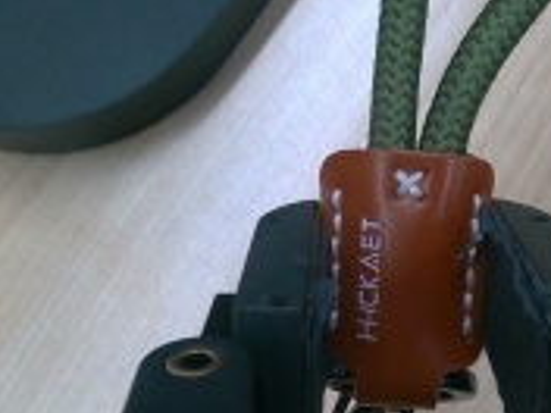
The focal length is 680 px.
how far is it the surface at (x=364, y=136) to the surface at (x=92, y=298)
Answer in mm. About 109 millimetres, straight-line.
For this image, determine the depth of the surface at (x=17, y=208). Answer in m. 0.248 metres, roughly.
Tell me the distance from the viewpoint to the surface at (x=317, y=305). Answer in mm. Depth: 88 millimetres.
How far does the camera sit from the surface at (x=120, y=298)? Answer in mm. Its depth is about 238 millimetres.
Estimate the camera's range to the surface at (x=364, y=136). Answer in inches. It's roughly 9.4 inches from the lens.
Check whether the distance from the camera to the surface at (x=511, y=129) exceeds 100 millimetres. yes
